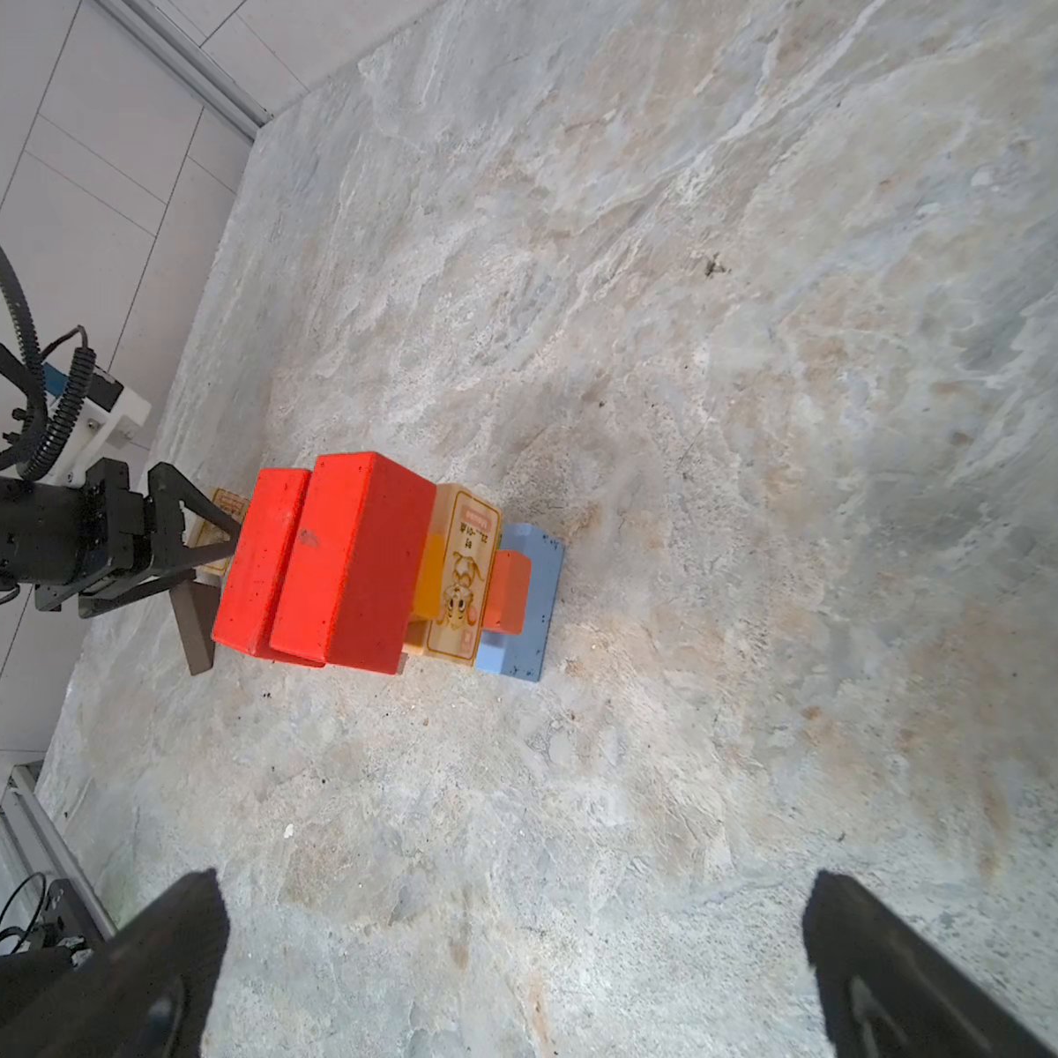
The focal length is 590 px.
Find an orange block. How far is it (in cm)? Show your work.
Location: (345, 604)
Opposite edges: (293, 546), (417, 572)
Apparent size = √((417 − 293)² + (572 − 546)²) = 127 px
Actual size ≈ 3.8 cm
Distance = focal length × actual size ÷ apparent size = 590 × 3.8 ÷ 127 = 17.7 cm
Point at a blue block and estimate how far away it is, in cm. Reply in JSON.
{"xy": [510, 655], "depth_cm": 24.4}
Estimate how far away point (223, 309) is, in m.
0.60
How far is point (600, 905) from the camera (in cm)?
22.2
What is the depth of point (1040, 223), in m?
0.19
